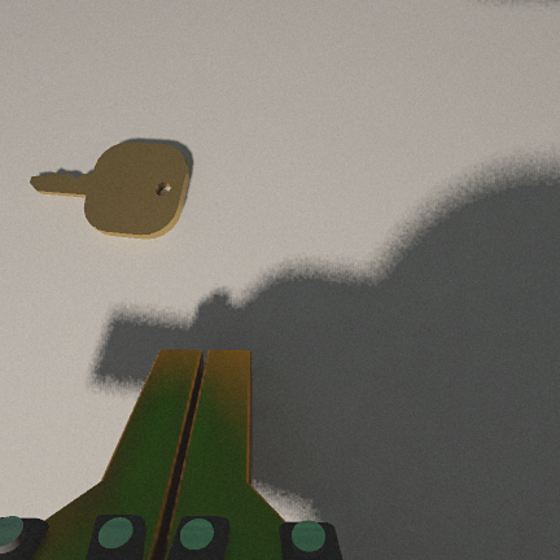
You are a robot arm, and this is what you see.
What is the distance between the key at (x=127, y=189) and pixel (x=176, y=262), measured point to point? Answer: 2.4cm.
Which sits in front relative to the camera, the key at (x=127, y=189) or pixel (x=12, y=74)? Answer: The key at (x=127, y=189).
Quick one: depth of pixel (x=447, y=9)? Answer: 13.8cm.
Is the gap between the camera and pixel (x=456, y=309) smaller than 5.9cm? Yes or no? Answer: No.
